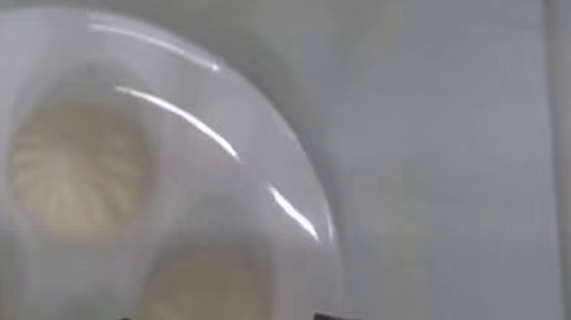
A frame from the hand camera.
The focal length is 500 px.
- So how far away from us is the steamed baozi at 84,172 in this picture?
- 266 millimetres.
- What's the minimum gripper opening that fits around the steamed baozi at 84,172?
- 76 millimetres.
